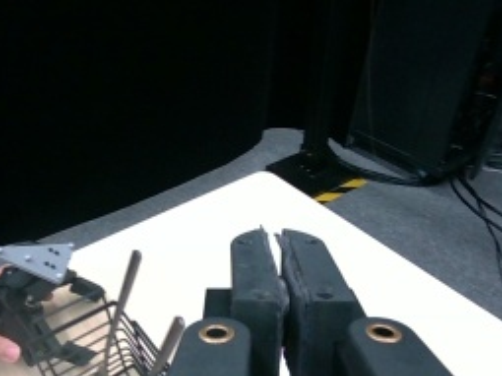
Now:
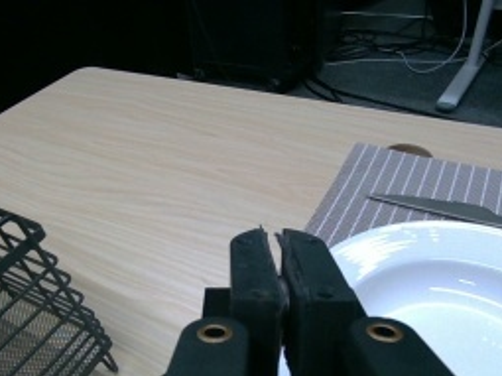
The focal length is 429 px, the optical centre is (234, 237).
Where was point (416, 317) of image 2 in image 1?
out of view
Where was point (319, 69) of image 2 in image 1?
[473, 174]
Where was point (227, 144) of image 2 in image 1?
hidden
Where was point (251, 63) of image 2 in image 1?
[403, 149]
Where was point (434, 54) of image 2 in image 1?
out of view
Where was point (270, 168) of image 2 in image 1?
hidden
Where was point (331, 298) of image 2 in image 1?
on the gripper
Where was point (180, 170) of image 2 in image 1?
hidden
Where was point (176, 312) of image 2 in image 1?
out of view
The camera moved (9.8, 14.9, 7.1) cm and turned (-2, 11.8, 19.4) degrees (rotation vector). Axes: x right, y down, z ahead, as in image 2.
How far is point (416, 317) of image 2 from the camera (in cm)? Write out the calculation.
Same point in image 1: out of view, so can't triangulate
Depth by eye ≈ 28.2 cm
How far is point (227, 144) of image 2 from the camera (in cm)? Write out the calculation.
Same point in image 1: hidden, so can't triangulate
Depth by eye ≈ 47.8 cm
